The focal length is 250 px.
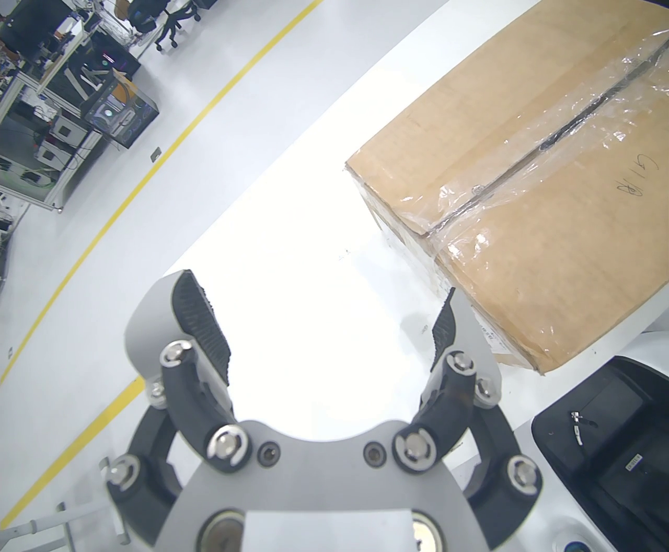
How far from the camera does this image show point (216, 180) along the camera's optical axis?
1.55 m

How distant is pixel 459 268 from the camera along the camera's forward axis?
185 mm

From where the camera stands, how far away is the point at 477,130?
207 mm

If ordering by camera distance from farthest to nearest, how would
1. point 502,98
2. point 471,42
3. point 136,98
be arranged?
1. point 136,98
2. point 471,42
3. point 502,98

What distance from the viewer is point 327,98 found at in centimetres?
136.3

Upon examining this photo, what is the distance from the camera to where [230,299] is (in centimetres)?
48.5

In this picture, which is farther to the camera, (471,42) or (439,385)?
(471,42)

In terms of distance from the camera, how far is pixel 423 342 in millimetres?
334

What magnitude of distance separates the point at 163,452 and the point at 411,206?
220mm

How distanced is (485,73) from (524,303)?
213 millimetres

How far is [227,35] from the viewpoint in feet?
6.68

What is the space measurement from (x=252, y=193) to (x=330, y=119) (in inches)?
8.60

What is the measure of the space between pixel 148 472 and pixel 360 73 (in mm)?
1722

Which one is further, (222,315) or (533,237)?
(222,315)

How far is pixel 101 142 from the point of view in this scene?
8.163 feet

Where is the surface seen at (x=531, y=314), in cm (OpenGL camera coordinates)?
(13.7, -2.5, -16.0)

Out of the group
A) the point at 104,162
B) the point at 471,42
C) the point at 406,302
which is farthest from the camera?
the point at 104,162

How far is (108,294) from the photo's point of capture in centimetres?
171.9

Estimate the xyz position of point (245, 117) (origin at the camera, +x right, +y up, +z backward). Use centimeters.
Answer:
(-52.8, 105.2, -160.4)

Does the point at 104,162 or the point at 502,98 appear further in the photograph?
the point at 104,162

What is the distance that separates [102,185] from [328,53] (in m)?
2.29

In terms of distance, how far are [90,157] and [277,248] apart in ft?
11.22

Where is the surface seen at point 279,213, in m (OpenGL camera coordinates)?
(-0.089, 0.126, -0.488)
